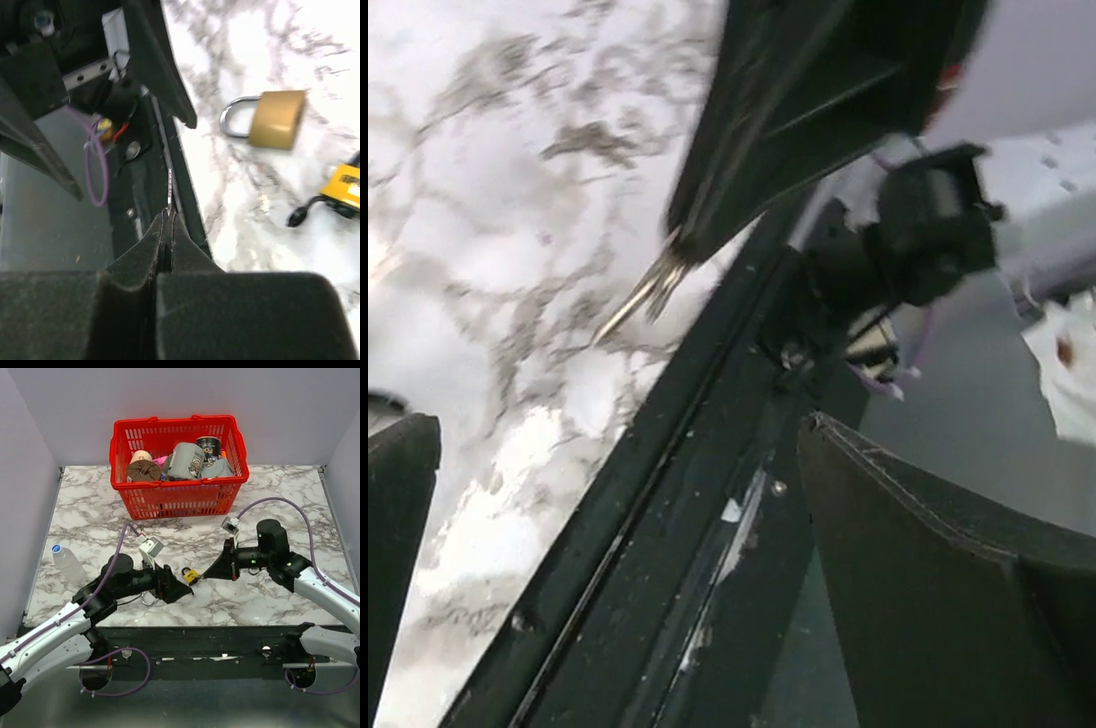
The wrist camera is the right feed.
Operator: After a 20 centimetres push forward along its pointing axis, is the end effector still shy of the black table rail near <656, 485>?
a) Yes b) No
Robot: b) No
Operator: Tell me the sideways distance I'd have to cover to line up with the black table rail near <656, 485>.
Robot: 1.4 centimetres to the right
